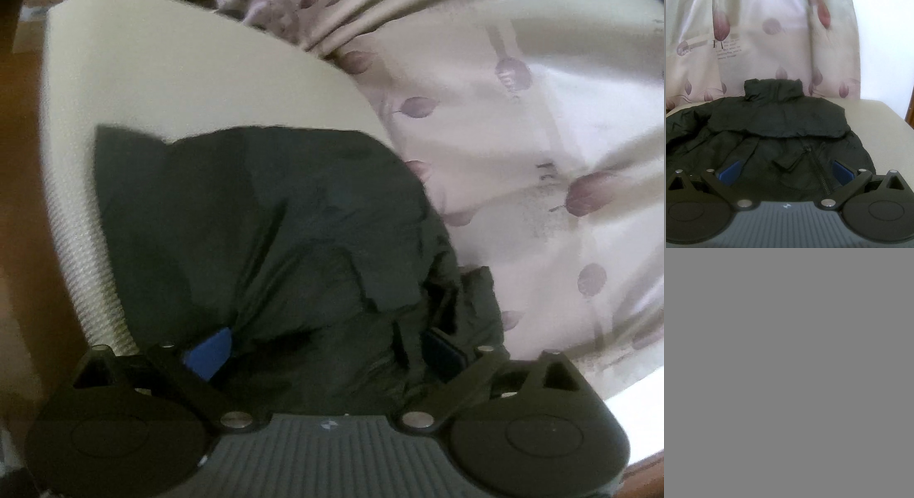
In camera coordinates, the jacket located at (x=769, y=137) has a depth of 348 mm.
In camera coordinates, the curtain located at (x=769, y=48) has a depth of 546 mm.
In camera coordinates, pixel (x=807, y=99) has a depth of 558 mm.
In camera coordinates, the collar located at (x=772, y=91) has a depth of 559 mm.
